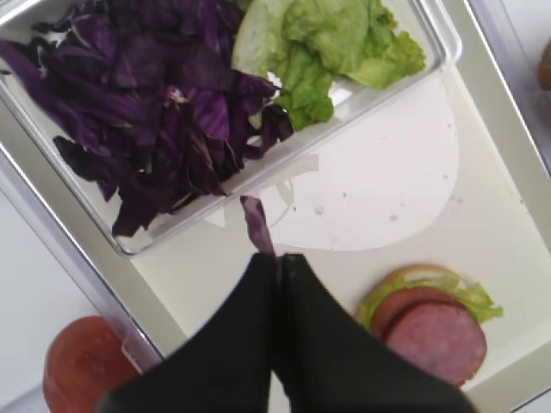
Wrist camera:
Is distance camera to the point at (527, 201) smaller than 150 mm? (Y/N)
N.

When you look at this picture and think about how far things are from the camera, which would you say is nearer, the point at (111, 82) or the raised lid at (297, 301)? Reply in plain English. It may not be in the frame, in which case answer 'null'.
null

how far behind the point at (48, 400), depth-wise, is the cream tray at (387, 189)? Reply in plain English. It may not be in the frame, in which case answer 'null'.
The cream tray at (387, 189) is 53 mm farther back.

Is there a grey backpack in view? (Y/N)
N.

